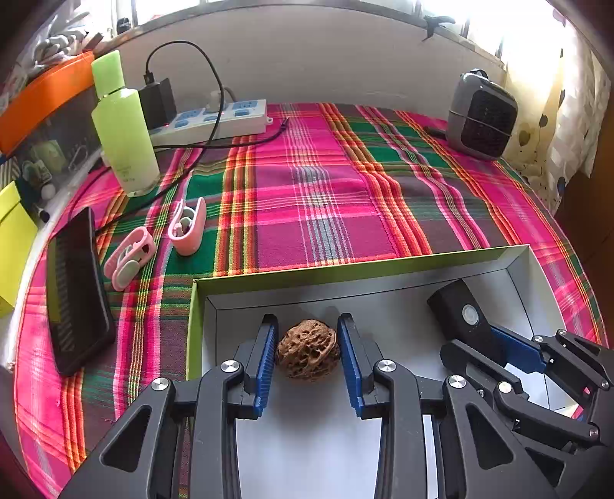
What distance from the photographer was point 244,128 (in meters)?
0.249

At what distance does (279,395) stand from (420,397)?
7.2cm

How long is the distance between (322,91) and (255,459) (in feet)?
1.742

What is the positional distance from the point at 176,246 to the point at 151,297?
0.130ft

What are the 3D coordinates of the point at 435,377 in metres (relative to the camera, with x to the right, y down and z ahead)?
(0.075, 0.068, 0.111)

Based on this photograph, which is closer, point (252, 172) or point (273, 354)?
point (273, 354)

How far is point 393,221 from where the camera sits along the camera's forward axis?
0.180 m

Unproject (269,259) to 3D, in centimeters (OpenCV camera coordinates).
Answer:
(-2.4, -0.1, 15.4)

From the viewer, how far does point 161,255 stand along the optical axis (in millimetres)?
151

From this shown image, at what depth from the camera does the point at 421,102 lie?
1.328 feet

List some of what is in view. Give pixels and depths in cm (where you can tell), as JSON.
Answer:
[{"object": "light", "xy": [461, 311], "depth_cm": 11.1}, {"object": "power strip", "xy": [211, 117], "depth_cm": 24.3}, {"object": "grey heater", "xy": [482, 115], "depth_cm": 21.7}, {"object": "green bottle", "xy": [123, 127]}, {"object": "brown wrinkled walnut", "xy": [308, 355], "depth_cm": 9.8}, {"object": "black phone", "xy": [77, 292]}]

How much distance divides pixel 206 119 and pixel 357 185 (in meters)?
0.206

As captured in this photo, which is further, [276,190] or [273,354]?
[276,190]

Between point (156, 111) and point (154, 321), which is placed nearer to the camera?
point (154, 321)

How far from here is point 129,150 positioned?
0.504ft

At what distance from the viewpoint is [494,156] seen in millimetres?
260

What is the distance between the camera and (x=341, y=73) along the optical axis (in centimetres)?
35.2

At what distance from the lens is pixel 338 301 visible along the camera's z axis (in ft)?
0.447
